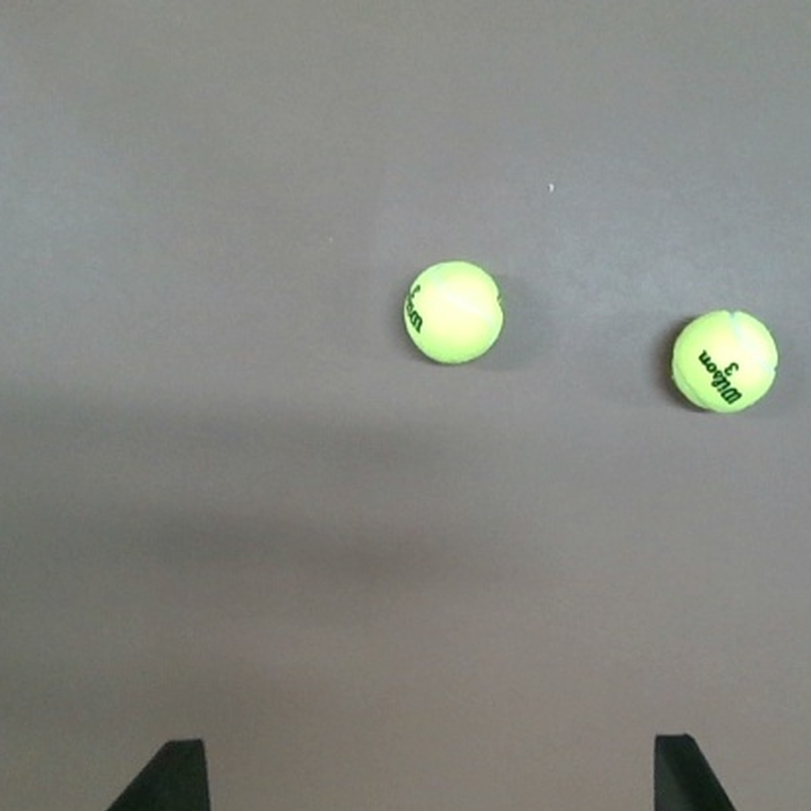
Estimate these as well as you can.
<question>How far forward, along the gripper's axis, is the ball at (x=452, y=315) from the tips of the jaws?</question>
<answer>Approx. 13.3 inches</answer>
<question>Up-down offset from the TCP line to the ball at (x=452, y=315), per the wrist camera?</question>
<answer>4.8 inches up</answer>
